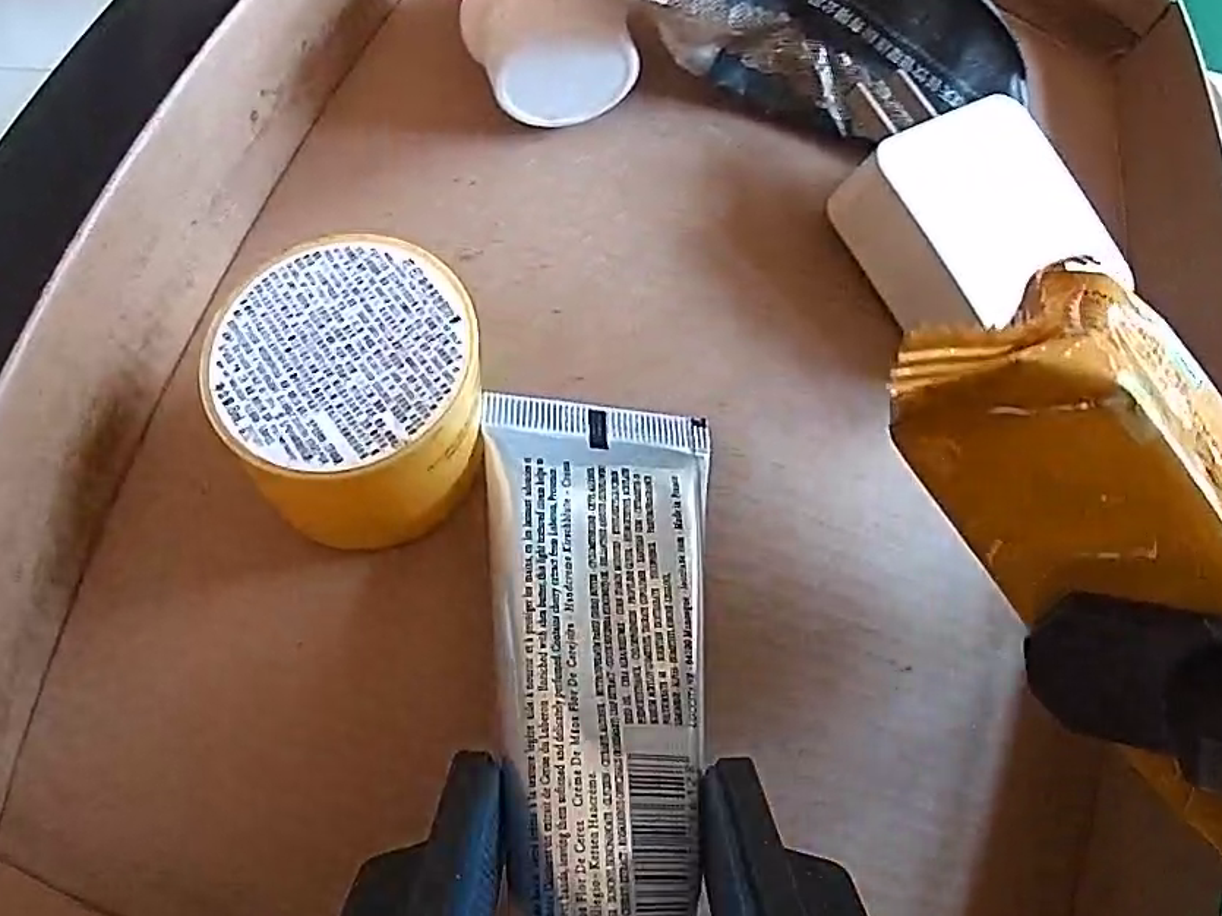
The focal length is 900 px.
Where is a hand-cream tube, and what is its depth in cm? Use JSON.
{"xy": [603, 701], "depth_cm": 12.2}
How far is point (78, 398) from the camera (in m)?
0.126
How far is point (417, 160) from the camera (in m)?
0.170
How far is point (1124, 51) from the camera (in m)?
0.209
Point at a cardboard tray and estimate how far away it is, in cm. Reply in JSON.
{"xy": [259, 57], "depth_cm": 14.3}
